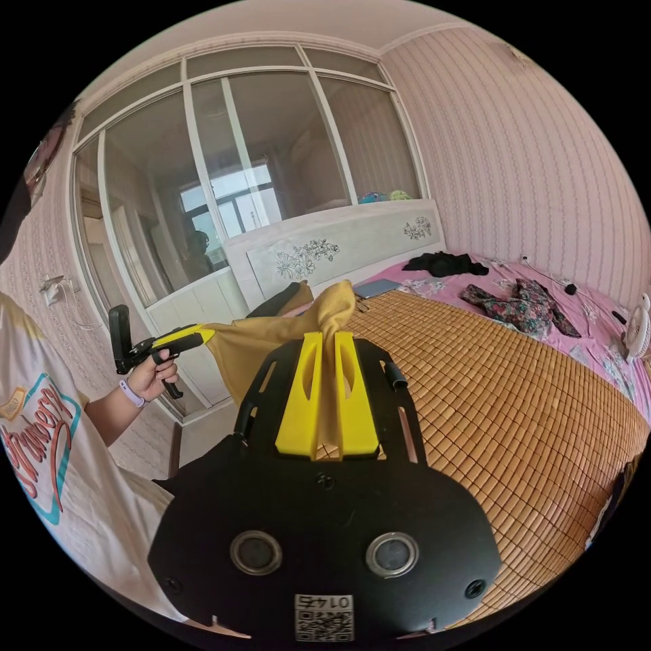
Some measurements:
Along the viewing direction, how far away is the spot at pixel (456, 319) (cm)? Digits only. 61.8
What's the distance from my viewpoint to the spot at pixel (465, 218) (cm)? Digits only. 113.5
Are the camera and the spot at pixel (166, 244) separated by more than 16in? Yes.
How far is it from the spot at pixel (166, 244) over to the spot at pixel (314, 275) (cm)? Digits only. 84.8
